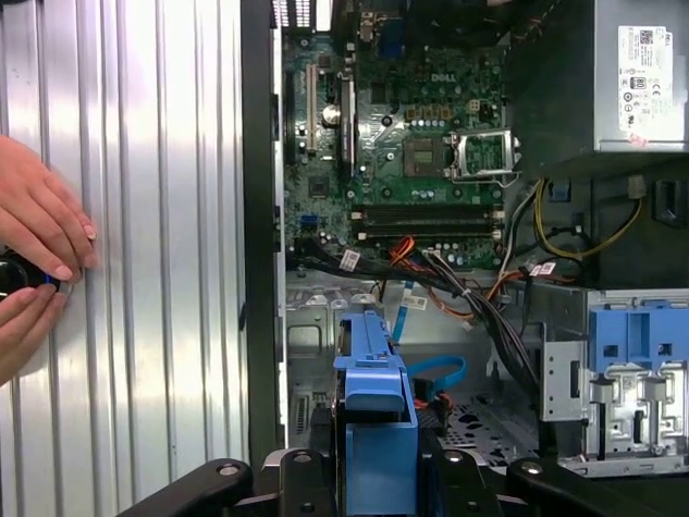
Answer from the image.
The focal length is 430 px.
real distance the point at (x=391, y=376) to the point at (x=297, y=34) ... 41cm
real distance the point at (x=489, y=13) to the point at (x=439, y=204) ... 18cm
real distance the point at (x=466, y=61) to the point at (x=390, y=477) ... 44cm
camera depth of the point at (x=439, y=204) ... 46cm
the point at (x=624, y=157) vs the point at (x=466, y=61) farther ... The point at (x=466, y=61)
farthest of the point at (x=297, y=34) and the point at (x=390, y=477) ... The point at (x=297, y=34)
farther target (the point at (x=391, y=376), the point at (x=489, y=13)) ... The point at (x=489, y=13)
